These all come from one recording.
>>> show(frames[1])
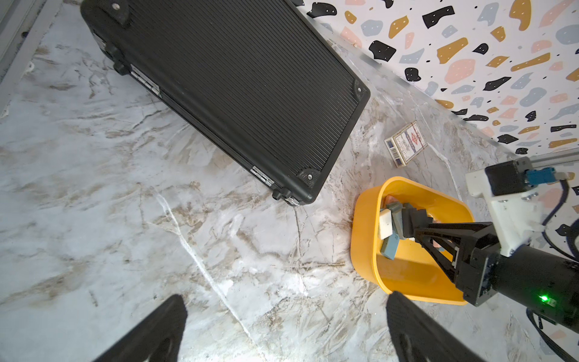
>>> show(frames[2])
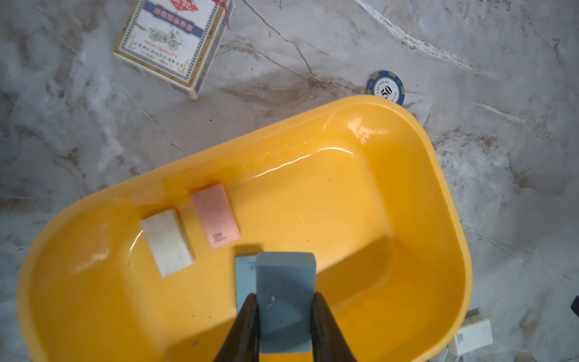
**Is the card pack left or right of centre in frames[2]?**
left

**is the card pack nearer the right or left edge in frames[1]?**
right

